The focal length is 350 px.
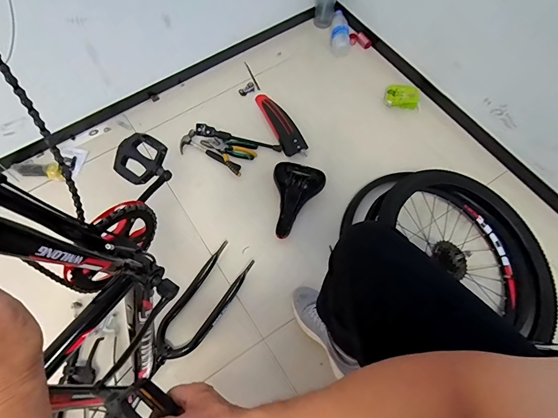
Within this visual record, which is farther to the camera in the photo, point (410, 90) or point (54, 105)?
point (410, 90)

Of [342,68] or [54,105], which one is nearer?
[54,105]

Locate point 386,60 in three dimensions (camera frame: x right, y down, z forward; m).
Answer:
(0.386, -0.538, 1.301)

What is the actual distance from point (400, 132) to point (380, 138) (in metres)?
0.07

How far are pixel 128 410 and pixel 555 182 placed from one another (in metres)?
1.23

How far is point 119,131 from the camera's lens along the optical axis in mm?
1172

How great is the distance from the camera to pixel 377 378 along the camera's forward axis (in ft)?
1.10

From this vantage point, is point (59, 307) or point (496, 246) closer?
point (59, 307)

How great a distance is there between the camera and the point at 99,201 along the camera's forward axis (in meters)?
1.11

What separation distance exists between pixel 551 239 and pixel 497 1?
0.69 meters

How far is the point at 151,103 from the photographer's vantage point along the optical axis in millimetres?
1219

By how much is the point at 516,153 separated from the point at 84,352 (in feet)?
4.48

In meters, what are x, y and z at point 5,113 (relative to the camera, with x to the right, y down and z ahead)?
(-0.806, -0.282, 0.978)

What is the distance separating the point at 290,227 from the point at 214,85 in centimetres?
63.6

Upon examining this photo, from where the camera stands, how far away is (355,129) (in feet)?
4.27

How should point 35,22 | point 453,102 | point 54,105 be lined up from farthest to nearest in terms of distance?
point 453,102
point 54,105
point 35,22

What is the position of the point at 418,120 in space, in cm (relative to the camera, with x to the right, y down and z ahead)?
(46.9, -30.3, 122.8)

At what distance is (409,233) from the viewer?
96.4 cm

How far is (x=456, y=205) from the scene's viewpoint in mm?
1084

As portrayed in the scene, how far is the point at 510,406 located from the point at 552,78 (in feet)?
3.27

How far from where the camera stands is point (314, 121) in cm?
132.9

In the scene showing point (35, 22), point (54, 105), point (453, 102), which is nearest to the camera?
point (35, 22)

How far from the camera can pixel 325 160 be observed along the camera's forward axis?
44.60 inches
